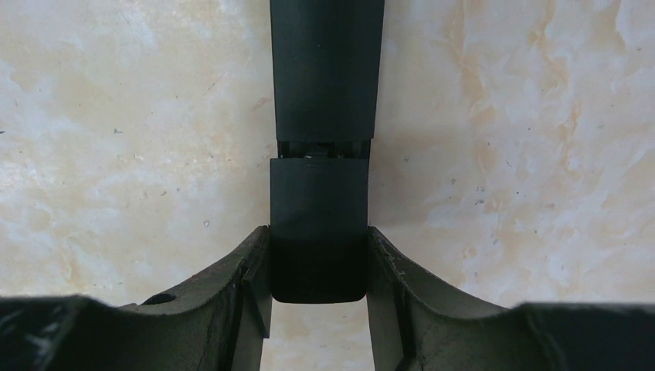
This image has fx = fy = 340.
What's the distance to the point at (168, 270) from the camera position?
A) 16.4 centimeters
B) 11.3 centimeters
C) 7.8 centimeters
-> A
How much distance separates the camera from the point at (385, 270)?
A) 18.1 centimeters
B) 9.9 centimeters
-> B
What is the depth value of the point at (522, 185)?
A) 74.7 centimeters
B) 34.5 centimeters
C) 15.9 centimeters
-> C
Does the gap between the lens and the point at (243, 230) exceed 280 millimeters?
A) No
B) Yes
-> A
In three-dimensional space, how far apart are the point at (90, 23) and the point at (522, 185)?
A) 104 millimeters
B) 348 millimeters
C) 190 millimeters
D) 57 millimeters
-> C
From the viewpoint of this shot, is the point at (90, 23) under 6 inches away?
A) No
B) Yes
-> B
